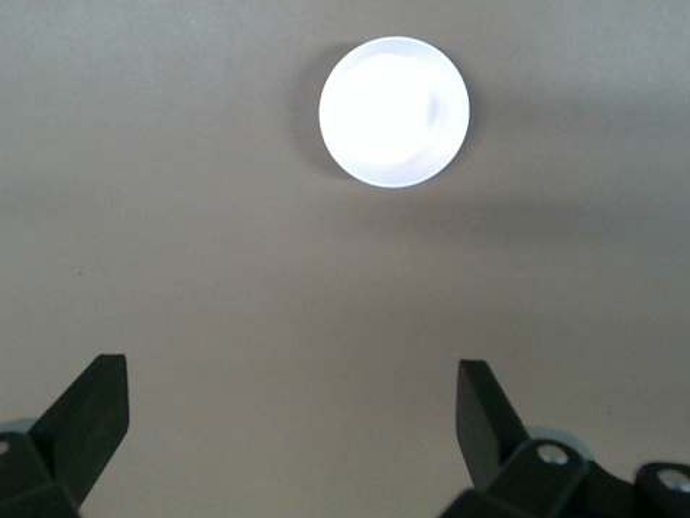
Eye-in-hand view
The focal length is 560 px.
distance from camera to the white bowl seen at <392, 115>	47.7 cm
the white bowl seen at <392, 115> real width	12.3 cm
